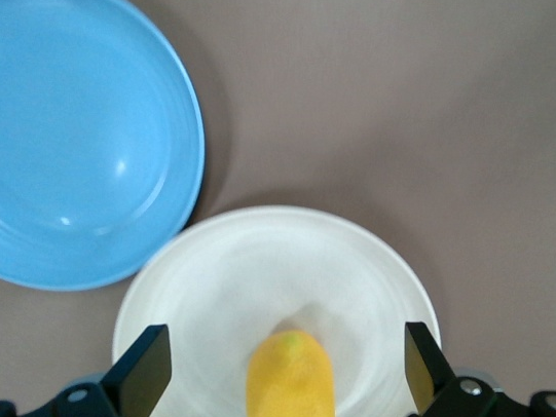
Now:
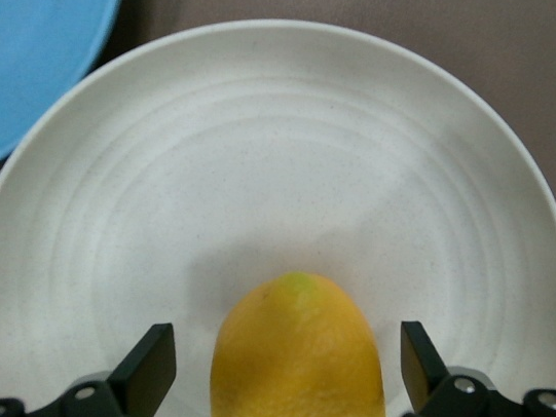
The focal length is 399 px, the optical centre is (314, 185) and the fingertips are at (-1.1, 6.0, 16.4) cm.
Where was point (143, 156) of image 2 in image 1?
[204, 265]
